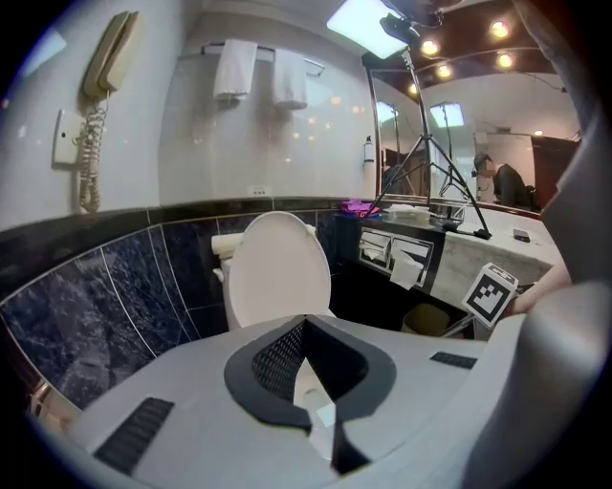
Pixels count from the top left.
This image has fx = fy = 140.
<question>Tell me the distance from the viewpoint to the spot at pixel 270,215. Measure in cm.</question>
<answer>The depth of the spot at pixel 270,215 is 44.0 centimeters.</answer>
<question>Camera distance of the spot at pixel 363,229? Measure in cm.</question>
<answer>Along the camera's viewing axis, the spot at pixel 363,229 is 62.9 centimeters out.</answer>
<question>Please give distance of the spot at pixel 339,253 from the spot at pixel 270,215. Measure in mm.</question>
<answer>The spot at pixel 339,253 and the spot at pixel 270,215 are 510 millimeters apart.</answer>
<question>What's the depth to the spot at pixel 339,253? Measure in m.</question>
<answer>From the viewpoint of this photo, the spot at pixel 339,253 is 0.813 meters away.</answer>
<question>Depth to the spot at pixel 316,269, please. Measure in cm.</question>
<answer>The spot at pixel 316,269 appears at a camera distance of 51.6 centimeters.</answer>
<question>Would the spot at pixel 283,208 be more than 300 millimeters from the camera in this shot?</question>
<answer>yes</answer>
